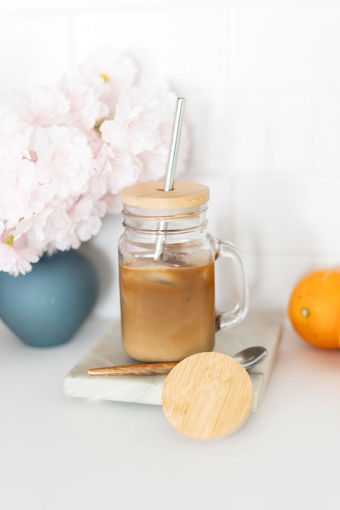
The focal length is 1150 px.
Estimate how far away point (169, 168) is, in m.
0.892
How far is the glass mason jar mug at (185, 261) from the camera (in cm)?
88.7
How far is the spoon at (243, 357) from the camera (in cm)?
88.8
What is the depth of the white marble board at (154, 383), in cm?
90.7
